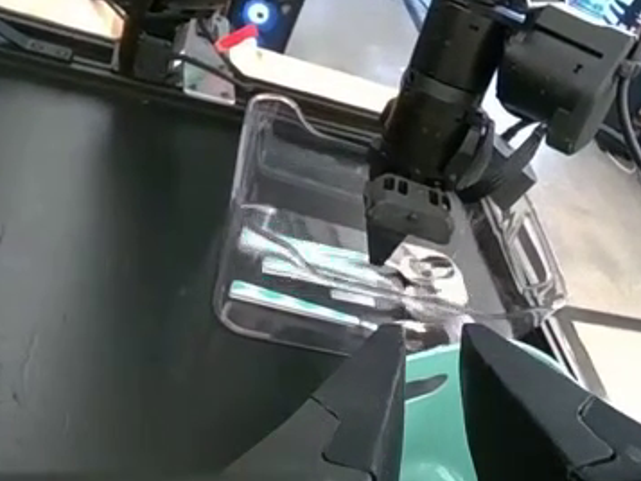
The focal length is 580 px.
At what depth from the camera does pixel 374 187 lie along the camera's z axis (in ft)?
1.242

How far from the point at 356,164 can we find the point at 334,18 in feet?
8.877

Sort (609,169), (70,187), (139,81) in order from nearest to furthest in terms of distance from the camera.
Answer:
1. (70,187)
2. (139,81)
3. (609,169)

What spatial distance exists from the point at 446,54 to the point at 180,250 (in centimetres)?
24.5

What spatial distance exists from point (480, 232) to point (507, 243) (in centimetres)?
3.6

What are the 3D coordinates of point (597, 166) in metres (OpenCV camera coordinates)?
(1.513, -0.409, 3.043)

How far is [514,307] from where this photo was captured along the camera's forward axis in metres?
0.544

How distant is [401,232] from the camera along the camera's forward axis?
0.362m

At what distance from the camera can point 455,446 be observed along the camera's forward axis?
378mm

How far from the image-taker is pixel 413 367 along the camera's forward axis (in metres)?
0.309

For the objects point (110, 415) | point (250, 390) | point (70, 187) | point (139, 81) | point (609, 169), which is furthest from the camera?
point (609, 169)

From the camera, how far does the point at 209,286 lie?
1.466ft

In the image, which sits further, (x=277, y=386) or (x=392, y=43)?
(x=392, y=43)

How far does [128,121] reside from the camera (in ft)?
1.818

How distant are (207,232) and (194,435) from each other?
17.7 cm

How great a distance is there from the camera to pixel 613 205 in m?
2.759

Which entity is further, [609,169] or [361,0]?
[361,0]

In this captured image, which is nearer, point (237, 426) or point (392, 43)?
point (237, 426)

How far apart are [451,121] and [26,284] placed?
0.295 m

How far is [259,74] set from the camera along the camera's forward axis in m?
0.679

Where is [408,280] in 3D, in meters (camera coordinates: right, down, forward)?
(0.080, 0.037, 0.522)

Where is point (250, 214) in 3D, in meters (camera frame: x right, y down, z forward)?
(-0.059, -0.022, 0.516)

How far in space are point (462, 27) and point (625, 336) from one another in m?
2.033
